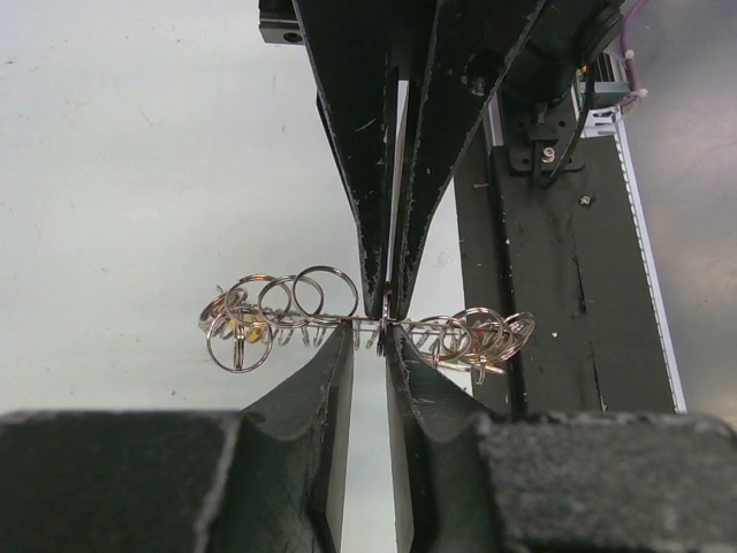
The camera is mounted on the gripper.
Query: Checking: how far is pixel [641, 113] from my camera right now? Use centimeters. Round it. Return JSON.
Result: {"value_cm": 44}
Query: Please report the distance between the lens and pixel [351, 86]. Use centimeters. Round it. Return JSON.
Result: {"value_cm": 10}
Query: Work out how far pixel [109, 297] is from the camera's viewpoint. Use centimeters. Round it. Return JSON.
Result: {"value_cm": 40}
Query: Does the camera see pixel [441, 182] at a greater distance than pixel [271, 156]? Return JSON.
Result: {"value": false}
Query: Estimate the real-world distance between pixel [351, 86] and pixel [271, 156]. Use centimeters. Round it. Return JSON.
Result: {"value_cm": 36}
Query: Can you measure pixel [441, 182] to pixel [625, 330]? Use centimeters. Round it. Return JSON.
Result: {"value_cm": 34}
